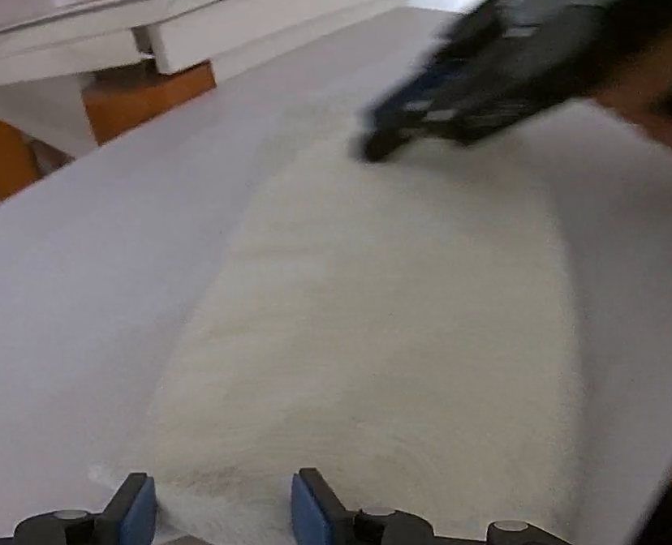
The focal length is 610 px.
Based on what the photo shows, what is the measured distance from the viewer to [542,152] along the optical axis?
12.65 inches

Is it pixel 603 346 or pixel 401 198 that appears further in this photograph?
pixel 401 198

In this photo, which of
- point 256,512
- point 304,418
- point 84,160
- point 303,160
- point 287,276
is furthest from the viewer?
point 84,160

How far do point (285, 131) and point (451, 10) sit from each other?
39.2cm

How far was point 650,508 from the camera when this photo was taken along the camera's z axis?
154mm

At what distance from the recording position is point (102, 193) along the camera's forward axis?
339 millimetres

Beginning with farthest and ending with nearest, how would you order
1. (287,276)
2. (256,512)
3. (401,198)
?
(401,198), (287,276), (256,512)

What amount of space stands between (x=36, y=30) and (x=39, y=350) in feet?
0.951

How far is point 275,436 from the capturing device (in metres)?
0.184

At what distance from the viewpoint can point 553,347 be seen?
0.207 m

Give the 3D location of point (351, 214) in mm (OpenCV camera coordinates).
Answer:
(8, -27, 279)

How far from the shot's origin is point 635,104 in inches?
9.76

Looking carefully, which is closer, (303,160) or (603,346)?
(603,346)

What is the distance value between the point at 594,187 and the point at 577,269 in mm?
71

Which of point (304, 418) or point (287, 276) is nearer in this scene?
point (304, 418)

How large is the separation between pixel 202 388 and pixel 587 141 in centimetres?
25.8

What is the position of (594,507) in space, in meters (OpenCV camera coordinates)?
(0.078, 0.065, 0.157)

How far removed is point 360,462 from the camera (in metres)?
0.174

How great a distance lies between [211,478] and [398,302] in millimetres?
99

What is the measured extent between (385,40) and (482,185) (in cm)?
26.4

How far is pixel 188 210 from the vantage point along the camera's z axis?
30.8cm

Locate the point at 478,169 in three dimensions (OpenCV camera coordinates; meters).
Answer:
(0.073, -0.053, 0.299)

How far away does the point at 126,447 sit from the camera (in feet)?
0.617
